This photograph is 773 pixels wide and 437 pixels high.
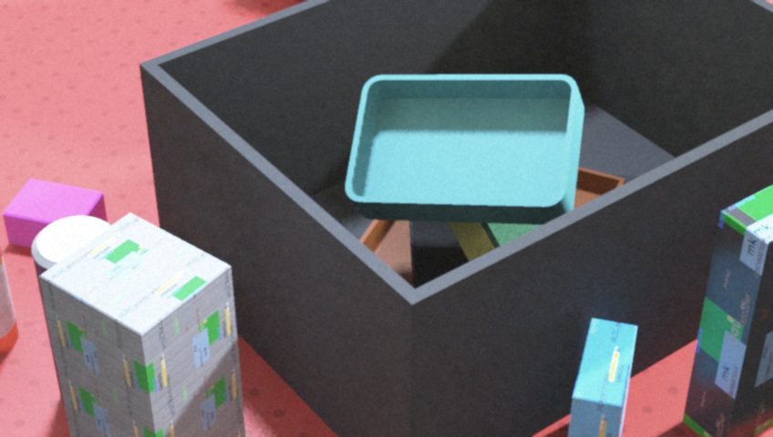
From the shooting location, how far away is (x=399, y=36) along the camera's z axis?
110.3 cm

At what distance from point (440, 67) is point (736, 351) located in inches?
14.83

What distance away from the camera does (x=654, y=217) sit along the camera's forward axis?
0.895 meters

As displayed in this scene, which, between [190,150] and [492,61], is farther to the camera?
[492,61]

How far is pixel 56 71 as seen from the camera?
4.190 ft

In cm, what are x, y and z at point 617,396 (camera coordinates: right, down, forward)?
(13.4, 10.4, 84.6)

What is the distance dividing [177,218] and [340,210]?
0.145m

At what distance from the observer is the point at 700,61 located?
110.7 cm

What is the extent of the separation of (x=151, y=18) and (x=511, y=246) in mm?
627

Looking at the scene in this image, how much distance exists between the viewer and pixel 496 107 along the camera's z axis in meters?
0.982

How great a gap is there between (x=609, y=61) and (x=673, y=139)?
3.36 inches

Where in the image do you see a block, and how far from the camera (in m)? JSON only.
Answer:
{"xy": [48, 208], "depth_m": 1.078}

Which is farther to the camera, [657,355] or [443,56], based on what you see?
[443,56]

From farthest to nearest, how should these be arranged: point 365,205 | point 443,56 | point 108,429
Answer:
1. point 443,56
2. point 365,205
3. point 108,429

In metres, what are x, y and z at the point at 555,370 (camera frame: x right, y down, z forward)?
(0.106, 0.096, 0.917)

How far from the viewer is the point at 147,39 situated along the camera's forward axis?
1318 mm

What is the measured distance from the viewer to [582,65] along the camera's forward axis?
1225 mm

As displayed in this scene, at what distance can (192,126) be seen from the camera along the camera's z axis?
3.087ft
